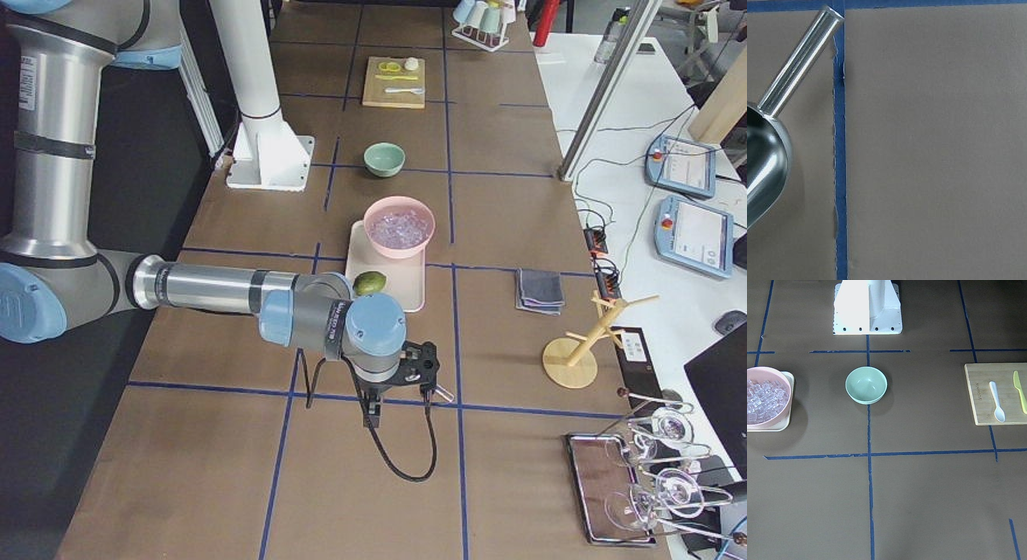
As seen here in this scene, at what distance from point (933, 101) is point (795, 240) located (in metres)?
0.17

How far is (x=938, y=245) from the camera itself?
0.35 meters

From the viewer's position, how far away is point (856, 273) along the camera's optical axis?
35.0 cm

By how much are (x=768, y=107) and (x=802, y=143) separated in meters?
0.06

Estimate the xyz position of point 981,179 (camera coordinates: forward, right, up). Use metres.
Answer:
(0.345, 0.082, -0.034)

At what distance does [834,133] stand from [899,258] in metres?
0.12

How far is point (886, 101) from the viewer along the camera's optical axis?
1.132ft

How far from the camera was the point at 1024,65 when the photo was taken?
34.1 centimetres

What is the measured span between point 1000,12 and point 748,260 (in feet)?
1.02

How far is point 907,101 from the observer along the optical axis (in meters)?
0.34

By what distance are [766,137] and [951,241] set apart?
18.1 cm

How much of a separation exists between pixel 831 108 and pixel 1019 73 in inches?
6.47

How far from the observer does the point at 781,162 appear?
0.32 metres

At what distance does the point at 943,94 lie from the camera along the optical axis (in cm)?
34.3

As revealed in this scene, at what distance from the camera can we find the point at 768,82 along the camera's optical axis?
13.68 inches

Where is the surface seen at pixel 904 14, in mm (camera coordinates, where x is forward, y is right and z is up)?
(342, 15, 109)

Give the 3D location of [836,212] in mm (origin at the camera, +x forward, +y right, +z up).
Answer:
(349, -45, -64)

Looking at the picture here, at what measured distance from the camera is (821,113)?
1.138 ft
